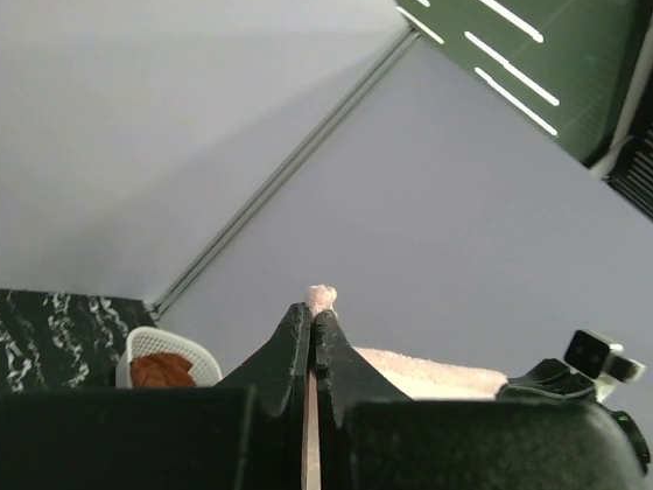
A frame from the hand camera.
Depth comparison of the point at (217, 1) and the point at (328, 47): the farther is the point at (328, 47).
The depth of the point at (370, 39) is 97.0 cm.
The nearer to the camera, of the point at (258, 236) and the point at (486, 18), is the point at (258, 236).
The camera is separated from the point at (595, 264) by 81.9 cm.
In this image, the depth of the point at (227, 55) is roughly 79.8 cm.
The distance of the point at (328, 47) from the point at (486, 18) is about 175.2 cm.
